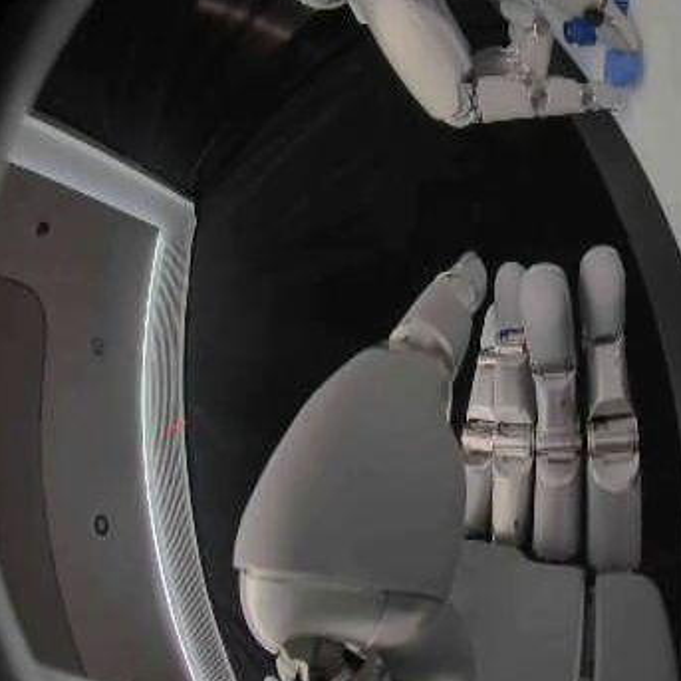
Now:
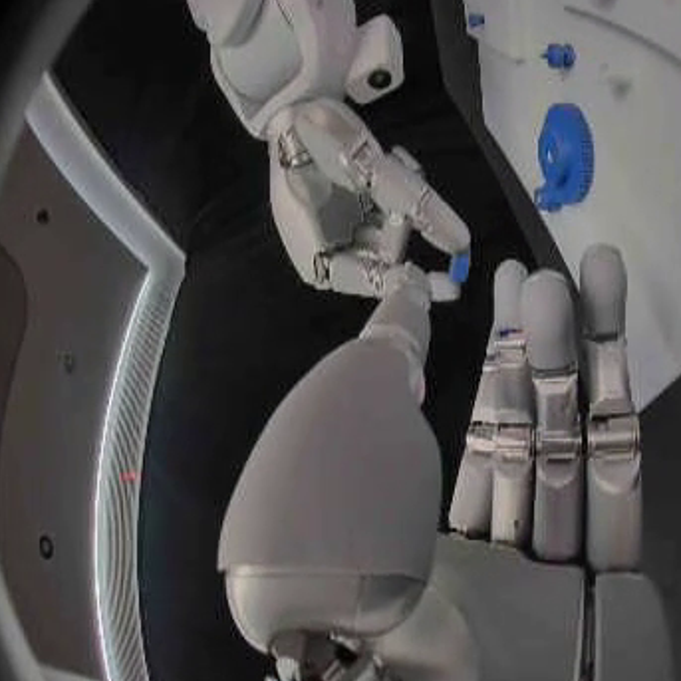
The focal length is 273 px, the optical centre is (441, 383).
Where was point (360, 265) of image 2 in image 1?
moved
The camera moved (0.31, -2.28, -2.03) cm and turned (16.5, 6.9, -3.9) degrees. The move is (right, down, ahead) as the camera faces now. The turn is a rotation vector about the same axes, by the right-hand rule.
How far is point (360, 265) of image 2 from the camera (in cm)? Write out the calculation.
Same point in image 1: it moved, so can't triangulate
Depth by eye: about 15.7 cm
